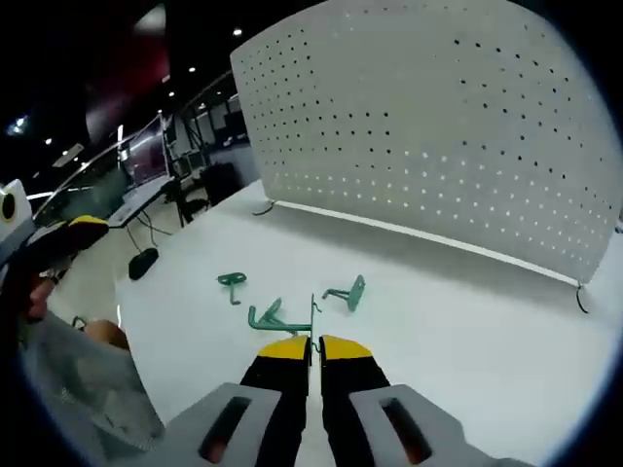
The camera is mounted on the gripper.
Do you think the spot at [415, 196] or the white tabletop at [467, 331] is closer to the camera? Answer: The white tabletop at [467, 331] is closest.
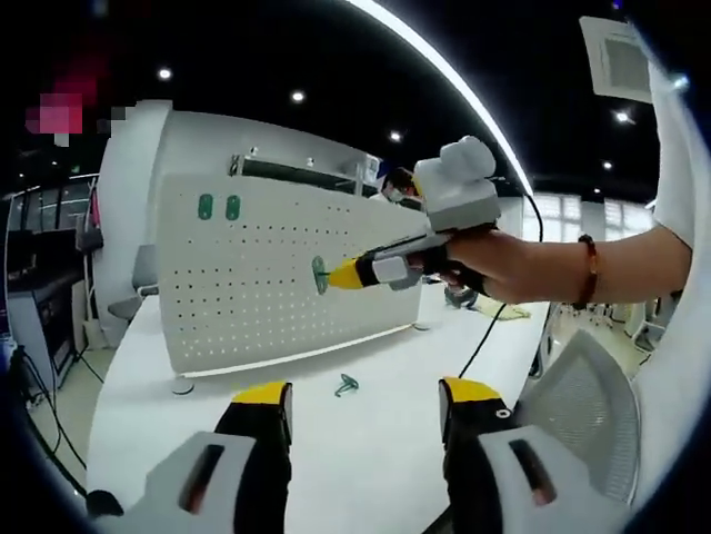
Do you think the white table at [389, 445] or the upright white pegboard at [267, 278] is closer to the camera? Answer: The white table is closest.
